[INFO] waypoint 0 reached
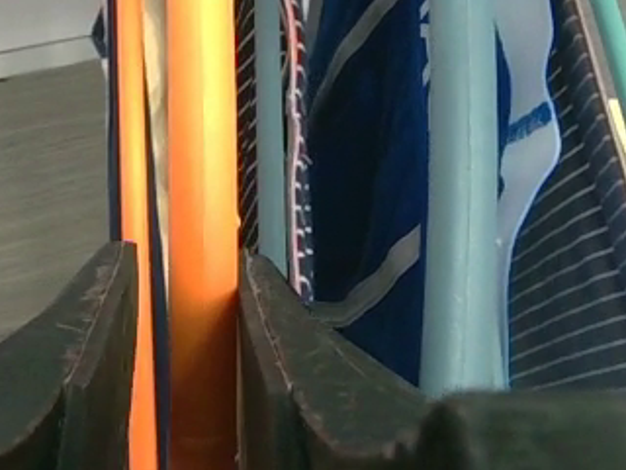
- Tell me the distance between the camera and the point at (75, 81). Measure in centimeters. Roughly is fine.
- 62 cm
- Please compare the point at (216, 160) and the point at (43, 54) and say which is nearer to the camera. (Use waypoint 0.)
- the point at (216, 160)
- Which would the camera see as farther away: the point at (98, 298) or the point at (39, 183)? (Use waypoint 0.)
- the point at (39, 183)
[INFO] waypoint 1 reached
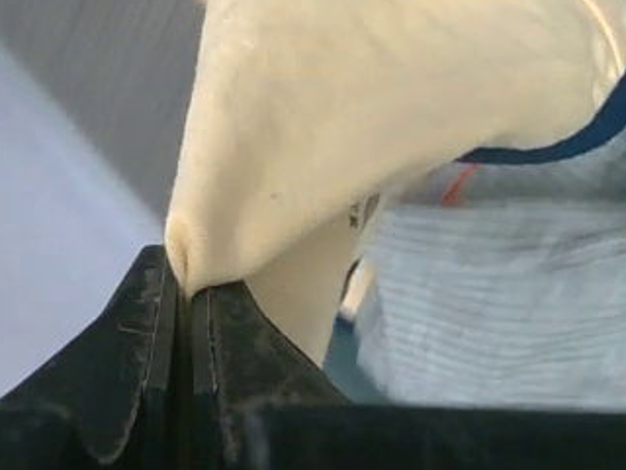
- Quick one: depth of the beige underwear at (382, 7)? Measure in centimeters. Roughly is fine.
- 14 cm
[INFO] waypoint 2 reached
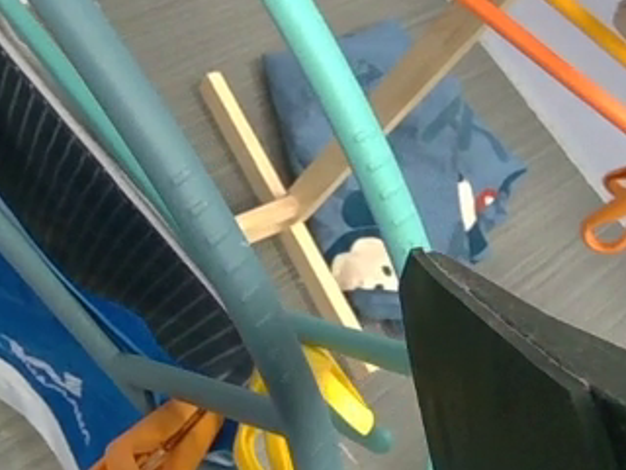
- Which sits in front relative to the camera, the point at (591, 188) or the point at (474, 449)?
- the point at (474, 449)
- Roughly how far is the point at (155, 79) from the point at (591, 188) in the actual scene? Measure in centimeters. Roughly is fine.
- 44 cm
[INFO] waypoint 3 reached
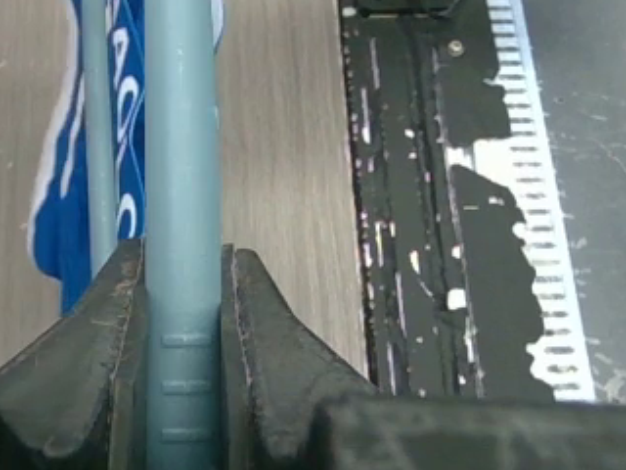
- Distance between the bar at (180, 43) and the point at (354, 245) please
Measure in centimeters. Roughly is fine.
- 43 cm
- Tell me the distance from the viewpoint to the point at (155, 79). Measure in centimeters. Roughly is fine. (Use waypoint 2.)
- 70 cm
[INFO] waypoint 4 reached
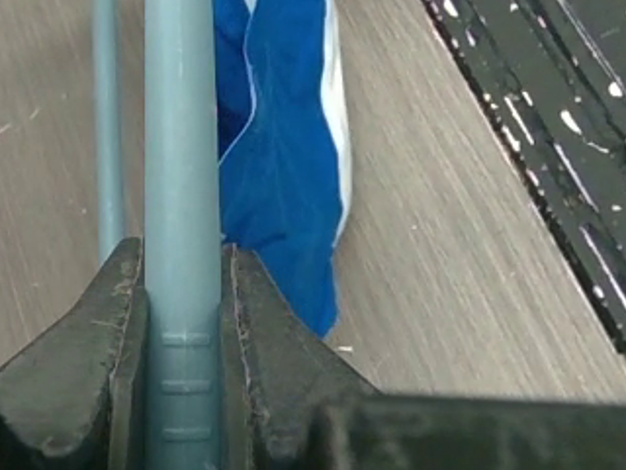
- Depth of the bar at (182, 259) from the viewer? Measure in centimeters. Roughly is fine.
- 12 cm
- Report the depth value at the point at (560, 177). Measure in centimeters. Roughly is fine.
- 44 cm
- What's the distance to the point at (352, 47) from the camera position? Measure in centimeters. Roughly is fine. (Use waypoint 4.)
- 48 cm
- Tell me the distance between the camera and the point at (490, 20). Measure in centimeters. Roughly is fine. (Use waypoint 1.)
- 15 cm
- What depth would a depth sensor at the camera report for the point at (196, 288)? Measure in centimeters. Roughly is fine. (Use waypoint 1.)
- 12 cm
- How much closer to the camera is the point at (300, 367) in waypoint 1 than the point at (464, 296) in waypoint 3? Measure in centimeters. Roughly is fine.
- 45 cm
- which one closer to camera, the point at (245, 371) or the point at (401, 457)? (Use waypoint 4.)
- the point at (401, 457)
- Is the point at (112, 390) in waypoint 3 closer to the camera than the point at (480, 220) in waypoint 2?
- yes
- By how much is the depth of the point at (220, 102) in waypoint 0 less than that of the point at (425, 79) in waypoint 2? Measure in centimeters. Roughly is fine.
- 37 cm
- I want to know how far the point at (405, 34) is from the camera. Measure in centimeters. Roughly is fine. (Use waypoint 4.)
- 48 cm
